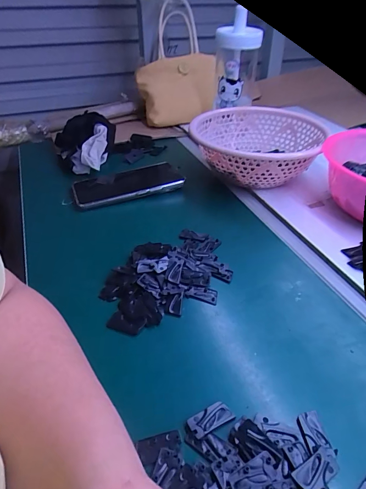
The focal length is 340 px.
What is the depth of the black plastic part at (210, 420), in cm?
25.7
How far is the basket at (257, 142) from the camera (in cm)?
53.9
